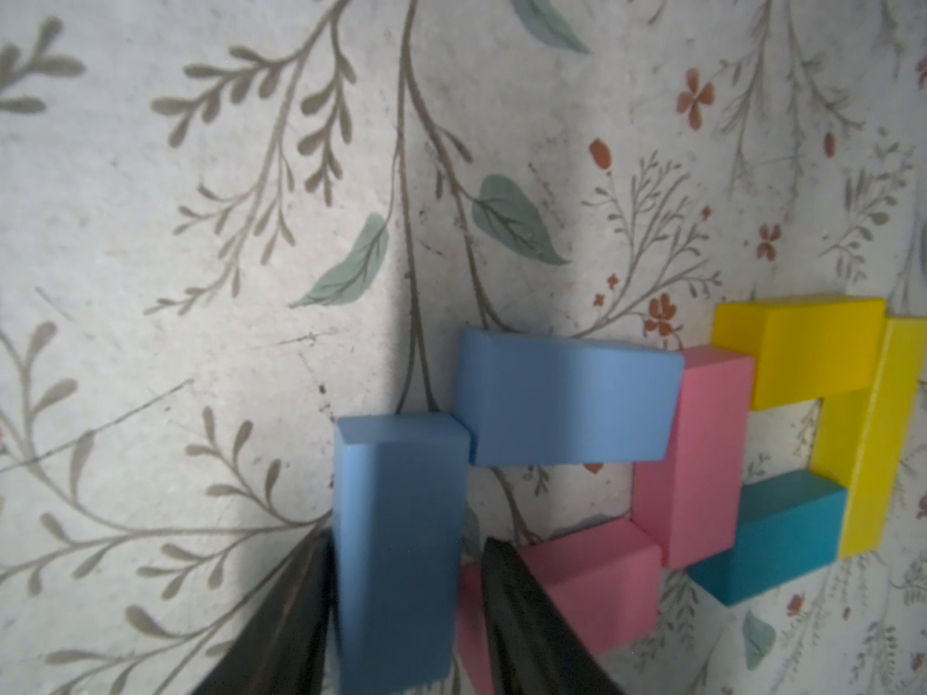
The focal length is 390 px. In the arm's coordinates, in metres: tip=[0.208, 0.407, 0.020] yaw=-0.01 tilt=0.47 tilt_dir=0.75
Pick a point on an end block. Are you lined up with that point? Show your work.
End block: at (401, 475)
Spot straight below the gripper: (414, 562)
Gap right in the image ~ -0.007 m
Gap up in the image ~ 0.026 m
Image right, in the arm's axes = (cos(yaw), sin(yaw)) = (cos(-0.01), sin(-0.01)) = (1.000, -0.010)
Image up, in the arm's axes = (-sin(yaw), cos(yaw)) = (0.010, 1.000)
Move = gap right * image right + gap up * image up = -0.007 * (1.000, -0.010) + 0.026 * (0.010, 1.000) = (-0.007, 0.026) m
Goal = tip + move = (0.208, 0.407) + (-0.007, 0.026) = (0.201, 0.433) m
Distance to move = sqrt((-0.007)**2 + 0.026**2) = 0.027 m
Lined up (within 0.02 m)? 0.027 >= 0.02, so no
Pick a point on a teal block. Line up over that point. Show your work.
Teal block: at (776, 542)
Spot straight below the gripper: (414, 562)
Gap right in the image ~ 0.132 m
Gap up in the image ~ -0.020 m (measured parallel to the ground, though from here the point appears above the landing spot)
Image right, in the arm's axes = (cos(yaw), sin(yaw)) = (cos(-0.01), sin(-0.01)) = (1.000, -0.010)
Image up, in the arm's axes = (-sin(yaw), cos(yaw)) = (0.010, 1.000)
Move = gap right * image right + gap up * image up = 0.132 * (1.000, -0.010) + (-0.020) * (0.010, 1.000) = (0.132, -0.021) m
Goal = tip + move = (0.208, 0.407) + (0.132, -0.021) = (0.340, 0.386) m
Distance to move = sqrt(0.132**2 + (-0.021)**2) = 0.134 m
Already lined up (within 0.02 m)? 0.134 >= 0.02, so no
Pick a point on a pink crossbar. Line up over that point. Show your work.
Pink crossbar: at (696, 494)
Spot straight below the gripper: (414, 562)
Gap right in the image ~ 0.087 m
Gap up in the image ~ 0.005 m
Image right, in the arm's axes = (cos(yaw), sin(yaw)) = (cos(-0.01), sin(-0.01)) = (1.000, -0.010)
Image up, in the arm's axes = (-sin(yaw), cos(yaw)) = (0.010, 1.000)
Move = gap right * image right + gap up * image up = 0.087 * (1.000, -0.010) + 0.005 * (0.010, 1.000) = (0.087, 0.004) m
Goal = tip + move = (0.208, 0.407) + (0.087, 0.004) = (0.295, 0.411) m
Distance to move = sqrt(0.087**2 + 0.004**2) = 0.087 m
Already lined up (within 0.02 m)? 0.087 >= 0.02, so no
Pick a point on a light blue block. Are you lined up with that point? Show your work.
Light blue block: at (565, 403)
Spot straight below the gripper: (414, 562)
Gap right in the image ~ 0.036 m
Gap up in the image ~ 0.036 m
Image right, in the arm's axes = (cos(yaw), sin(yaw)) = (cos(-0.01), sin(-0.01)) = (1.000, -0.010)
Image up, in the arm's axes = (-sin(yaw), cos(yaw)) = (0.010, 1.000)
Move = gap right * image right + gap up * image up = 0.036 * (1.000, -0.010) + 0.036 * (0.010, 1.000) = (0.036, 0.036) m
Goal = tip + move = (0.208, 0.407) + (0.036, 0.036) = (0.244, 0.443) m
Distance to move = sqrt(0.036**2 + 0.036**2) = 0.051 m
Lined up (within 0.02 m)? 0.051 >= 0.02, so no
